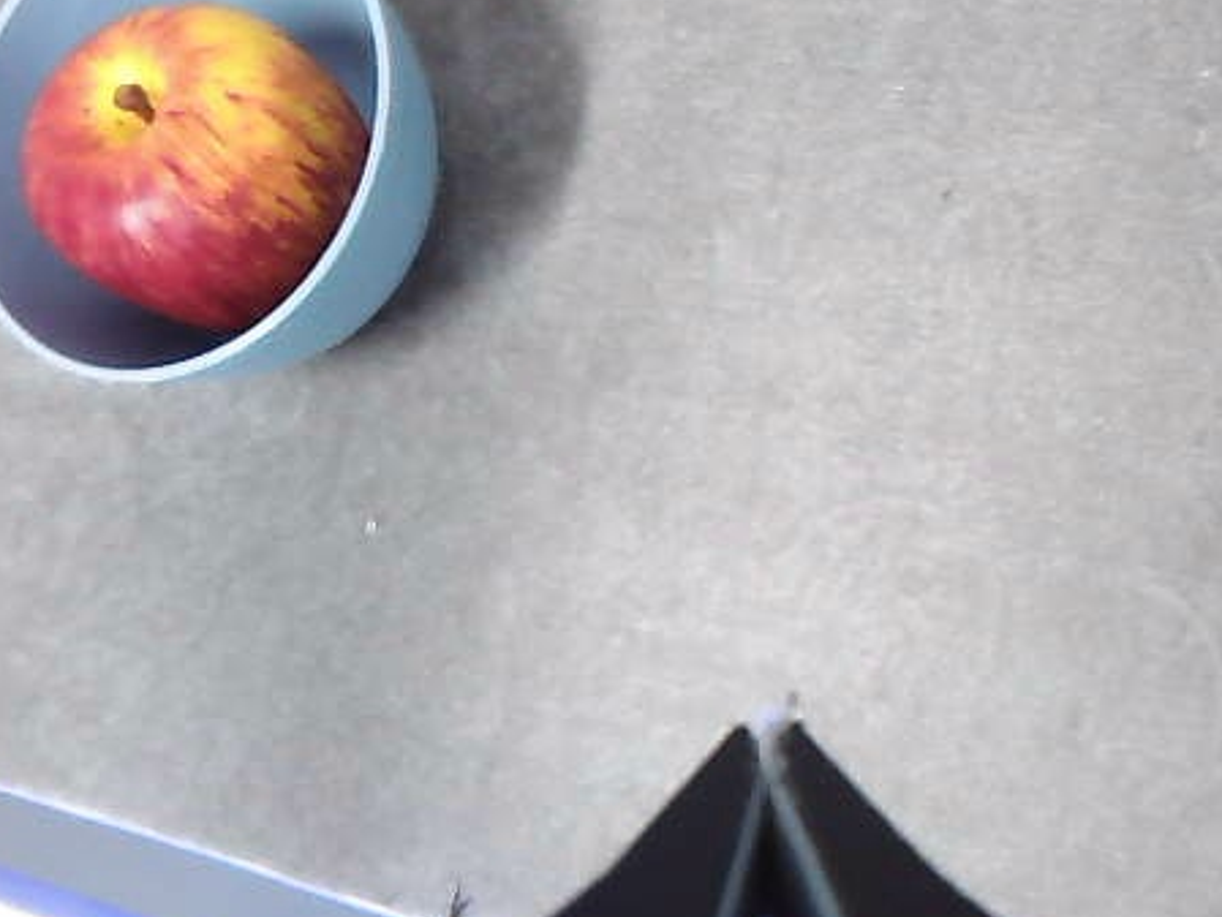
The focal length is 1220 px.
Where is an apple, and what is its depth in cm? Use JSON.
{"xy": [194, 167], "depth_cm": 27.2}
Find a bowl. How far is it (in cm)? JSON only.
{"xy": [393, 172], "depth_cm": 27.5}
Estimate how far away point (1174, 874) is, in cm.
26.0
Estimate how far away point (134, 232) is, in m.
0.276
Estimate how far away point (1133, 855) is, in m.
0.262
